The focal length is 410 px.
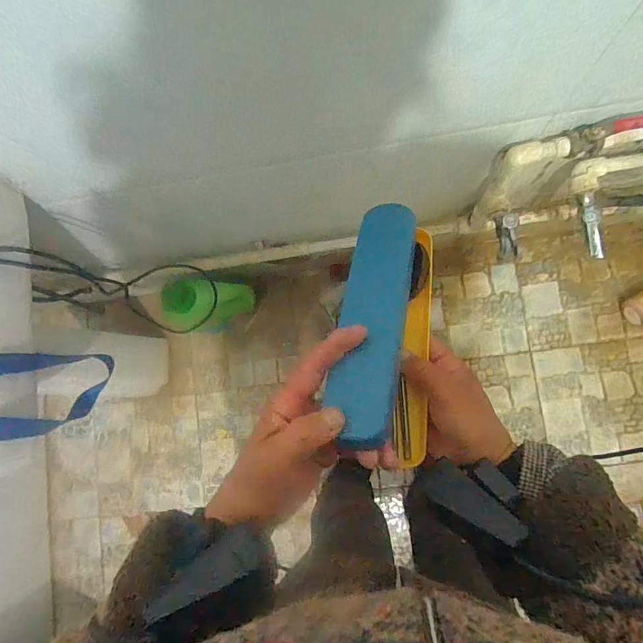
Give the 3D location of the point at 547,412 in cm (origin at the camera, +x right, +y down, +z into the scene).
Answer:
(58.5, 23.6, 107.0)

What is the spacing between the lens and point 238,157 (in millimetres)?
747

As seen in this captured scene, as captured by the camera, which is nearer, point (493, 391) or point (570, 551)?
point (570, 551)

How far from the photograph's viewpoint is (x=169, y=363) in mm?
1138

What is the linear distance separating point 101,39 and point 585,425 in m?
1.280

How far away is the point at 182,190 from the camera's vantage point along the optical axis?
73.0cm

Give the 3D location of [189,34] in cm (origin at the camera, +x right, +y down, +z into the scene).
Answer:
(-19.8, -43.0, 62.1)

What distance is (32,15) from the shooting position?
0.509m

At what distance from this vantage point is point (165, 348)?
113.0 centimetres

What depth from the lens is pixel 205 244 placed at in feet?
2.624

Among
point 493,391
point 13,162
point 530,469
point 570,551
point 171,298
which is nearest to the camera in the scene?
point 570,551

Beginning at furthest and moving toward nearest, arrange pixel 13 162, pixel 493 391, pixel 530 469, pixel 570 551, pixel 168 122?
1. pixel 493 391
2. pixel 168 122
3. pixel 13 162
4. pixel 530 469
5. pixel 570 551

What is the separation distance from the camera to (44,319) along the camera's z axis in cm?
110.9

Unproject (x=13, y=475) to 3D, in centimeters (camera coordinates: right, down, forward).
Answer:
(-75.5, 37.9, 101.4)

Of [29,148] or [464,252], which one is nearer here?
[29,148]

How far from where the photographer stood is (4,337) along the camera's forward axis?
0.469 metres

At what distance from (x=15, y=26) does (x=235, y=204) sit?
1.237 feet

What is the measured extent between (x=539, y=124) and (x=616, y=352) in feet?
2.624

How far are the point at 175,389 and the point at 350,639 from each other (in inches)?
42.04

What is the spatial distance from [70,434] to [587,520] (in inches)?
49.23

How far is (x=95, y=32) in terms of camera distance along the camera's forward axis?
1.842 feet

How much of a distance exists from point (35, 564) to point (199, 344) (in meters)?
0.695

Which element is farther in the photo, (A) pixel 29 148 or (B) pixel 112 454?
(B) pixel 112 454
